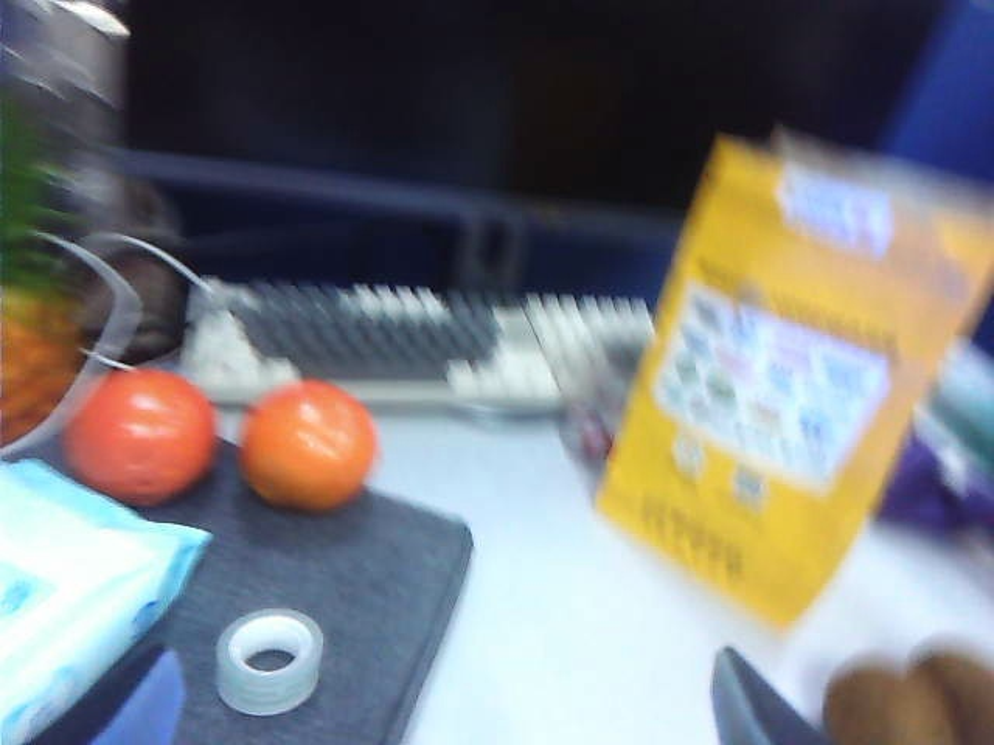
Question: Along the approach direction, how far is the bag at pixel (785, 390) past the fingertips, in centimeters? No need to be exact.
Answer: Approximately 28 centimeters

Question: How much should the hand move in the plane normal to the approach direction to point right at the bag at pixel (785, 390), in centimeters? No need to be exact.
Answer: 16 centimeters right; 12 centimeters down

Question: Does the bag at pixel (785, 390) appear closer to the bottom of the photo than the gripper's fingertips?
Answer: No

